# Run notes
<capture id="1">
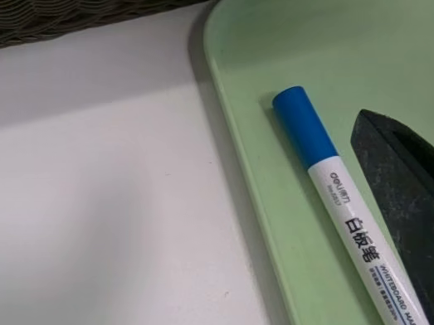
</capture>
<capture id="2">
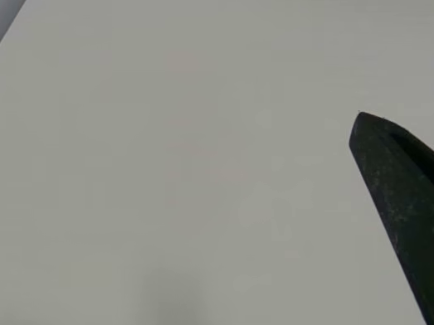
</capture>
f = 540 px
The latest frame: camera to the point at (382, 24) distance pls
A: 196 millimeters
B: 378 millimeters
B
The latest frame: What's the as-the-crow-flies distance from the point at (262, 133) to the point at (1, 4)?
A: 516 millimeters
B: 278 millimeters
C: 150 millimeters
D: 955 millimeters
B
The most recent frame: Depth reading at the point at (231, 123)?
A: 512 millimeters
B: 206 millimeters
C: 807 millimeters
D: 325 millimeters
D
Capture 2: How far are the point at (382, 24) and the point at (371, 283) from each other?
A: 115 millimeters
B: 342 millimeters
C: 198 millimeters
C
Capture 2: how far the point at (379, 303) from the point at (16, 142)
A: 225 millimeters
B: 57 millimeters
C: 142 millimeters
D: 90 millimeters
A
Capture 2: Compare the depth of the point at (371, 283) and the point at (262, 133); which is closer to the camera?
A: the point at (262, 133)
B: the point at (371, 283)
B
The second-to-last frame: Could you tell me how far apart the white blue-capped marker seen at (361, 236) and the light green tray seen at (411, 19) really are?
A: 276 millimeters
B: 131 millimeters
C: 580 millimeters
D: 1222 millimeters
B
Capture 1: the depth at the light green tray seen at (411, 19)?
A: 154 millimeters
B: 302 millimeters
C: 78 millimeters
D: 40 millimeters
B
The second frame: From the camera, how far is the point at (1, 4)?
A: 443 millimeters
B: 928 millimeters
A
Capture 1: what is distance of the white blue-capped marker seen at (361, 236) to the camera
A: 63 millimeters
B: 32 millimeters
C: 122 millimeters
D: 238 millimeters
D
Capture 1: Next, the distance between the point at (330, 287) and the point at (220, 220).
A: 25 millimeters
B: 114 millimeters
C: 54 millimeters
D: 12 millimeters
C
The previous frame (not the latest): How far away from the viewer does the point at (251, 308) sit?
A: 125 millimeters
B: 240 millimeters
B
